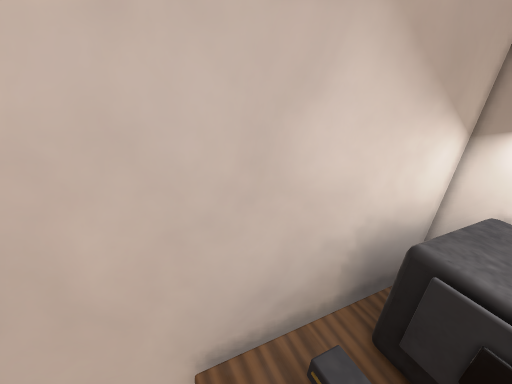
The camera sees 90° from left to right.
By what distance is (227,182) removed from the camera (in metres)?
0.504

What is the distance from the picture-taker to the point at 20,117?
12.62 inches

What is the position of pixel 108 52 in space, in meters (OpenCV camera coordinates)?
(-0.192, -0.182, 0.336)

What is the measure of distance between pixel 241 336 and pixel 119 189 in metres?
0.555

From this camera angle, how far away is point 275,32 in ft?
1.413

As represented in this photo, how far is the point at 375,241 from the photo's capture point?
2.916ft

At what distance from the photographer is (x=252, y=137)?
49.1cm

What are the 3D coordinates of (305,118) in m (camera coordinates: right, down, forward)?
(0.102, -0.152, 0.533)

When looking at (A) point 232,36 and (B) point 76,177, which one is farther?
(A) point 232,36

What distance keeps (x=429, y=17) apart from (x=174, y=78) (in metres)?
0.598

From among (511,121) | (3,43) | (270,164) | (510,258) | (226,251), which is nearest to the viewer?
(3,43)

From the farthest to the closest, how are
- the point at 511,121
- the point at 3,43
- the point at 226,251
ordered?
the point at 511,121, the point at 226,251, the point at 3,43

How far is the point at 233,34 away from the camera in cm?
40.1

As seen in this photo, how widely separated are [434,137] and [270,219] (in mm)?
604

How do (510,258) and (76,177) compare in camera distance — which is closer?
(76,177)

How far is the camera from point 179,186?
1.507ft

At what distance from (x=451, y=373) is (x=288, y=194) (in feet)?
1.644

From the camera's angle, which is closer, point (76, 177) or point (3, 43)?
point (3, 43)

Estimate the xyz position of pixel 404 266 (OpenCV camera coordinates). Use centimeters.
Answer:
(37.0, 18.6, 64.4)

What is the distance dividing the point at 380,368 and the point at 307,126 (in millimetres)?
674

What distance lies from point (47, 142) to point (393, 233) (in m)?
0.993

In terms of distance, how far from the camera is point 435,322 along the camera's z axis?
0.553m

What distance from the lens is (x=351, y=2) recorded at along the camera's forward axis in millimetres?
476
